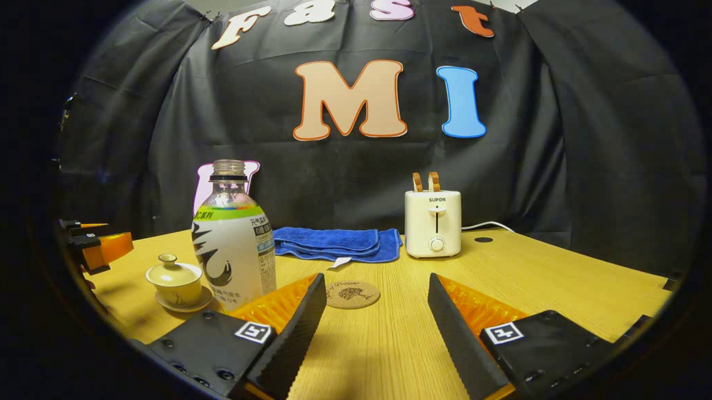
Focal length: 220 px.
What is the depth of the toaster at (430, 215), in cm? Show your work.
Physical span ≈ 14.3 cm
Opposite edges: (405, 215), (461, 215)
Apparent span = 461 - 405 = 56 px
Distance = focal length × physical span / apparent span = 220 × 14.3 / 56 = 56.2 cm
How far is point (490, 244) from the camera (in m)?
0.601
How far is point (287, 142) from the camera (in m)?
0.745
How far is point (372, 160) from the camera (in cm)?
77.0
